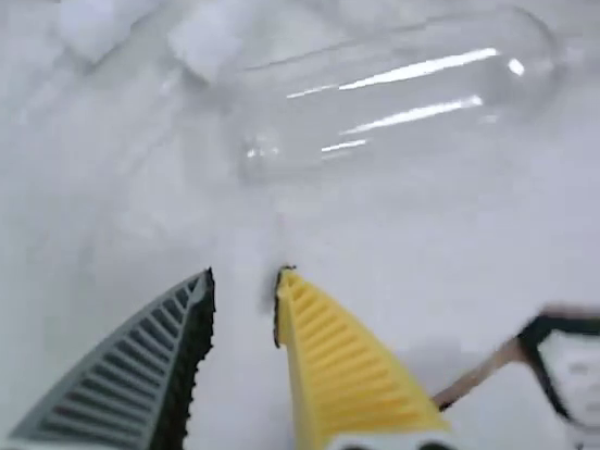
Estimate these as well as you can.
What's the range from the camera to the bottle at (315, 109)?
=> Approx. 18.9 cm.
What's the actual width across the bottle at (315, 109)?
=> Approx. 3.8 cm.
